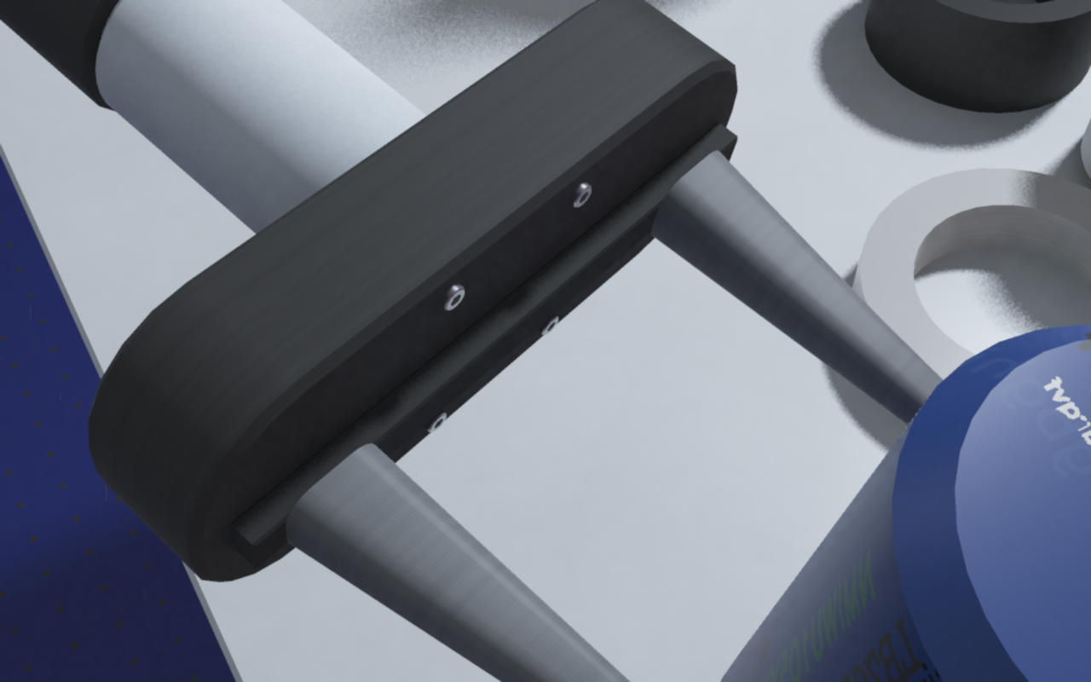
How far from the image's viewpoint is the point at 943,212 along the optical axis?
48.7 centimetres

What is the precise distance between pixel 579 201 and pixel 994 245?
1.030ft

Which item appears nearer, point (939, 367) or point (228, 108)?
point (228, 108)

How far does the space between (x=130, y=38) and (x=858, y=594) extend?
175 millimetres

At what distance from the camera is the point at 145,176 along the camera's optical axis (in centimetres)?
54.1

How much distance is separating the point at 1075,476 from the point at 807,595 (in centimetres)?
4.9

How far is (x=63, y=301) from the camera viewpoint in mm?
1523

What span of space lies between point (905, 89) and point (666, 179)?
327mm

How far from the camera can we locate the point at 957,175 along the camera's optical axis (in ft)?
1.635

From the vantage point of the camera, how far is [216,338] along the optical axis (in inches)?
8.18

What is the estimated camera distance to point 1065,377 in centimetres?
17.9

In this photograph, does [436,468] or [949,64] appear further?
[949,64]

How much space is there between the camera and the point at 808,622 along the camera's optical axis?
199 millimetres

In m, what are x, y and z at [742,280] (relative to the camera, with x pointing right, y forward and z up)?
(0.039, 0.262, 0.012)

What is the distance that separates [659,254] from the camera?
510 mm

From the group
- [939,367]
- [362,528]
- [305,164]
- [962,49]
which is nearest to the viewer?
[362,528]

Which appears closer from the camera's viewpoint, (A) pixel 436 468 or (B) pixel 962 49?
(A) pixel 436 468

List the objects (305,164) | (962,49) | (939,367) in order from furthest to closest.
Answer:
(962,49), (939,367), (305,164)

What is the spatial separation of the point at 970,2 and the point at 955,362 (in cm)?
16.2

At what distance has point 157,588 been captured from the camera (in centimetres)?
130.1

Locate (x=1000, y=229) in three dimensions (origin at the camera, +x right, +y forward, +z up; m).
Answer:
(0.173, 0.500, 0.042)

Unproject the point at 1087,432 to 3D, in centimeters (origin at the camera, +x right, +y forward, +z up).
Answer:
(7.2, 17.4, -1.2)

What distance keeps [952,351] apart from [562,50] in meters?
0.247
